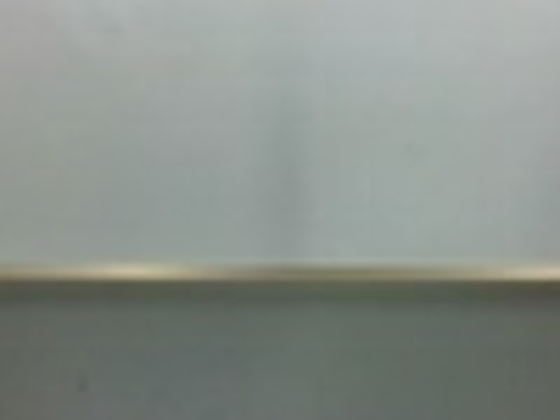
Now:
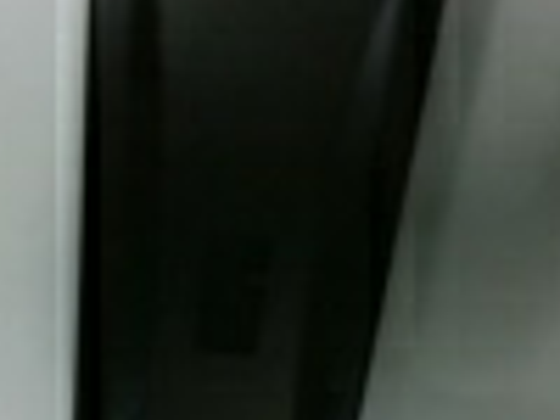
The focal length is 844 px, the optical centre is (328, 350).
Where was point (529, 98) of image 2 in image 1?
out of view
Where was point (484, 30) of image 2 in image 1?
out of view
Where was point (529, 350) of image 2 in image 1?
out of view
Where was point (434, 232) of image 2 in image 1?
out of view
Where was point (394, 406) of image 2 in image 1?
out of view
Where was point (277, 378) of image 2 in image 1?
out of view
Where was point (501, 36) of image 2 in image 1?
out of view
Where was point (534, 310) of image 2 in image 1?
out of view
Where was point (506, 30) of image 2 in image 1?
out of view
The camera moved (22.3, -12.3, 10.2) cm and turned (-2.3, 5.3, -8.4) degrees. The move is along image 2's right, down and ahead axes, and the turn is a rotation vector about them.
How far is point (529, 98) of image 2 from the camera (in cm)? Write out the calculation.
Same point in image 1: out of view, so can't triangulate
Estimated depth ≈ 17.3 cm
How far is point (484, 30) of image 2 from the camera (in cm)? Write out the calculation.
Same point in image 1: out of view, so can't triangulate
Estimated depth ≈ 16.9 cm
